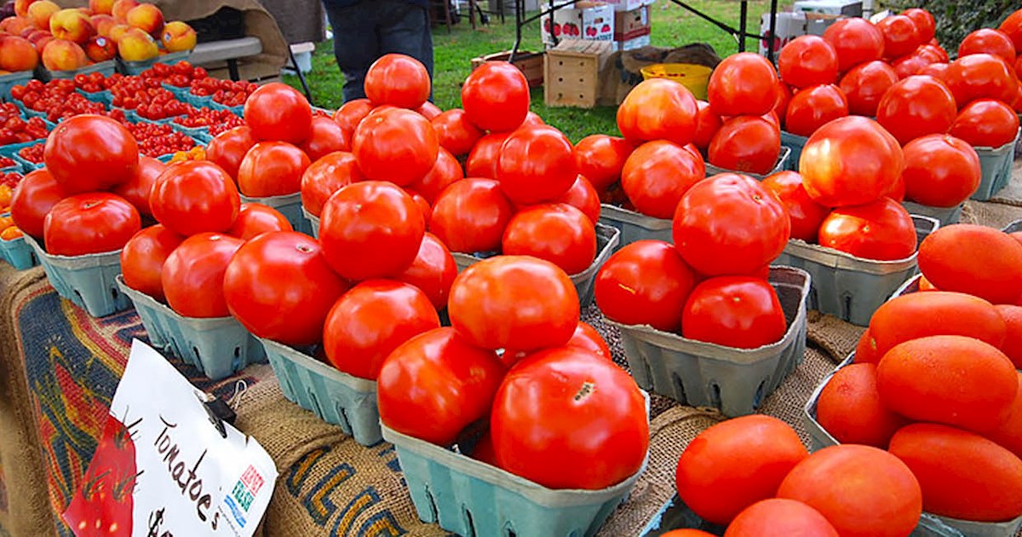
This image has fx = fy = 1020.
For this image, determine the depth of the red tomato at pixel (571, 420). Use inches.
23.6
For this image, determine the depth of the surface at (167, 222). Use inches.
28.8
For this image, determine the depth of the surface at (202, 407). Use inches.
27.1
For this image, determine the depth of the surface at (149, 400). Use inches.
28.0
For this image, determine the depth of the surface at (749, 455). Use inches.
23.4
